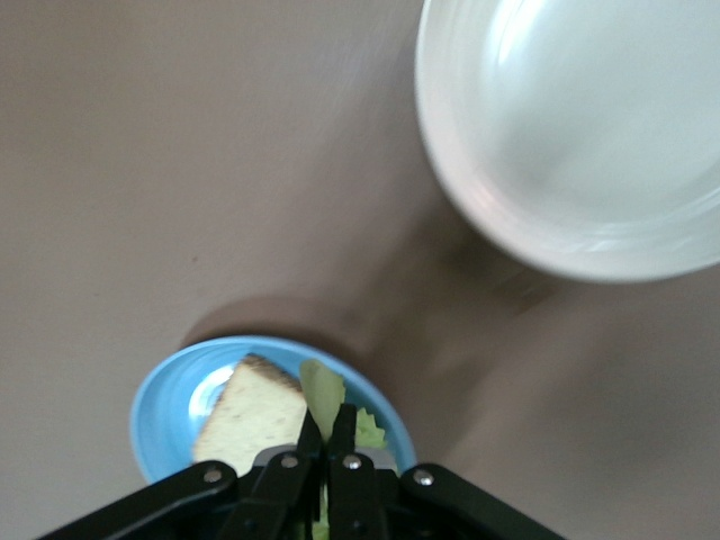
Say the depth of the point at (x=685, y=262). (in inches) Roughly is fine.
~8 inches
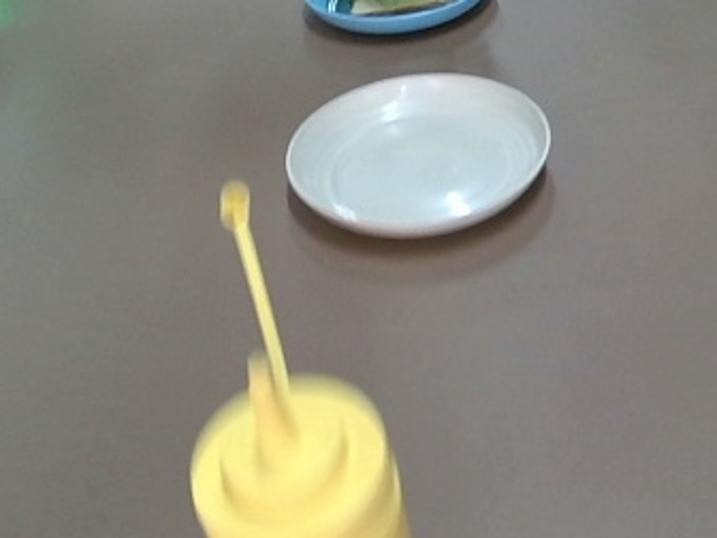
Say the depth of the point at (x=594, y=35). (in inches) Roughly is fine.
~30 inches
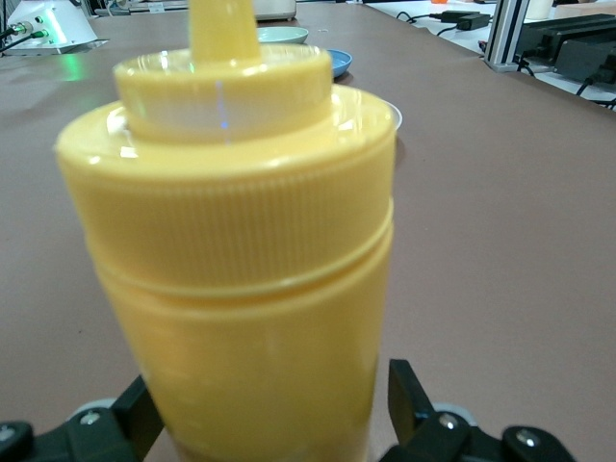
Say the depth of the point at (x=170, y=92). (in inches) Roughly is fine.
~3 inches
